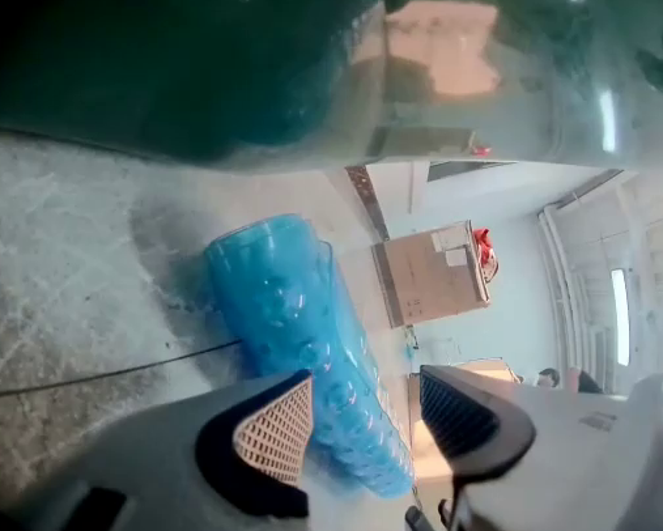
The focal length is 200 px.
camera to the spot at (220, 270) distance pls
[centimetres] Roughly 12.5 cm.
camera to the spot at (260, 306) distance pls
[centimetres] Roughly 12.2 cm.
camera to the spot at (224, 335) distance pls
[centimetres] Roughly 13.0 cm.
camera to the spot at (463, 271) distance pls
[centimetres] Roughly 82.7 cm.
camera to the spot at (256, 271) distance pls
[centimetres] Roughly 12.2 cm.
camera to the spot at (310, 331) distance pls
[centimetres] Roughly 12.6 cm.
